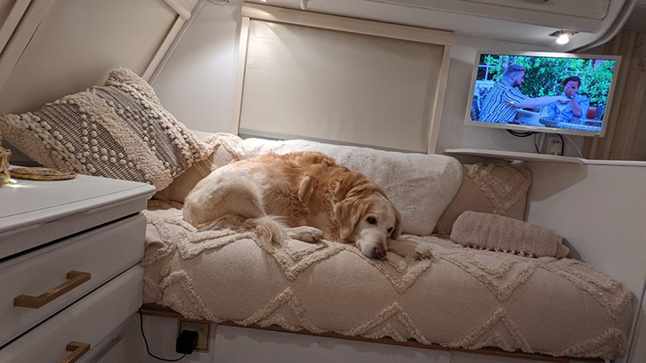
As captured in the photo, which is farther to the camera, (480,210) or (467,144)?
(467,144)

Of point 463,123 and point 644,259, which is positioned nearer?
point 644,259

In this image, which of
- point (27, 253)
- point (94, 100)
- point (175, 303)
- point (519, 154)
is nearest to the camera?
point (27, 253)

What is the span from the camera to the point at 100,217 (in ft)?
3.28

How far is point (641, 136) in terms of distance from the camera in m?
2.35

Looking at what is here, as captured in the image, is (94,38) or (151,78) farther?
(151,78)

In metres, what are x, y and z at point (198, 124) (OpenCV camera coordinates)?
(-0.85, -0.39, 2.35)

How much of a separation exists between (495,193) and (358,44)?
1284 mm

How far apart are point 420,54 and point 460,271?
5.05ft

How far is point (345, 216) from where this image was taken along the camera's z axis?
1536 mm

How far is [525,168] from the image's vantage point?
2.17m

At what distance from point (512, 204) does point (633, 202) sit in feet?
2.12

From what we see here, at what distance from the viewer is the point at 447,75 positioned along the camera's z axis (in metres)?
2.29

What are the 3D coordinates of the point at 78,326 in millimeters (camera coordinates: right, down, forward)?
(-677, 403, 951)

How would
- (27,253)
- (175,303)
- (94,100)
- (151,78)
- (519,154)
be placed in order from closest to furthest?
(27,253)
(175,303)
(94,100)
(519,154)
(151,78)

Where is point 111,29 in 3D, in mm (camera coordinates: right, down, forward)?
(-1073, -771, 1742)

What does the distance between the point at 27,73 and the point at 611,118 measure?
11.0 feet

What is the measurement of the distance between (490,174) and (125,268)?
1949mm

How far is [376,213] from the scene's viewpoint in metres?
1.51

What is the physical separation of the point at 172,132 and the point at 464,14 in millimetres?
1758

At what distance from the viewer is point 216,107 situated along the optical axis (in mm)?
2332

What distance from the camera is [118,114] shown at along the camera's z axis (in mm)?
1644

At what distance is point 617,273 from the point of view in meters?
1.44
